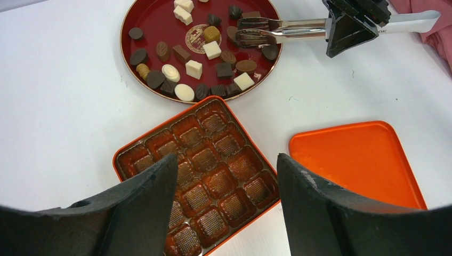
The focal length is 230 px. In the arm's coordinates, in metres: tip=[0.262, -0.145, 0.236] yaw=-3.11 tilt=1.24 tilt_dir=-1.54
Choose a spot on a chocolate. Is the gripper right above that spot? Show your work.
Chocolate: at (162, 50)
Spot straight below the gripper: (227, 189)
Gap right in the image ≈ -0.118 m
Gap up in the image ≈ 0.249 m
Image right, in the arm's axes = (cos(yaw), sin(yaw)) = (cos(-3.11), sin(-3.11)) = (-1.000, -0.032)
Image up, in the arm's axes = (-sin(yaw), cos(yaw)) = (0.032, -1.000)
Move = gap right × image right + gap up × image up = -0.118 × (-1.000, -0.032) + 0.249 × (0.032, -1.000) = (0.126, -0.245) m
New position = tip + move = (0.262, -0.145) + (0.126, -0.245) = (0.388, -0.390) m
Distance to move = √(0.126² + (-0.245)²) = 0.276 m
Lined up (within 0.02 m)? 0.276 ≥ 0.02, so no
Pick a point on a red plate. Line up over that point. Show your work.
Red plate: at (150, 15)
Spot straight below the gripper: (227, 189)
Gap right in the image ≈ -0.154 m
Gap up in the image ≈ 0.341 m
Image right, in the arm's axes = (cos(yaw), sin(yaw)) = (cos(-3.11), sin(-3.11)) = (-1.000, -0.032)
Image up, in the arm's axes = (-sin(yaw), cos(yaw)) = (0.032, -1.000)
Move = gap right × image right + gap up × image up = -0.154 × (-1.000, -0.032) + 0.341 × (0.032, -1.000) = (0.165, -0.336) m
New position = tip + move = (0.262, -0.145) + (0.165, -0.336) = (0.427, -0.481) m
Distance to move = √(0.165² + (-0.336)²) = 0.374 m
Lined up before the move (within 0.02 m)? 0.374 ≥ 0.02, so no
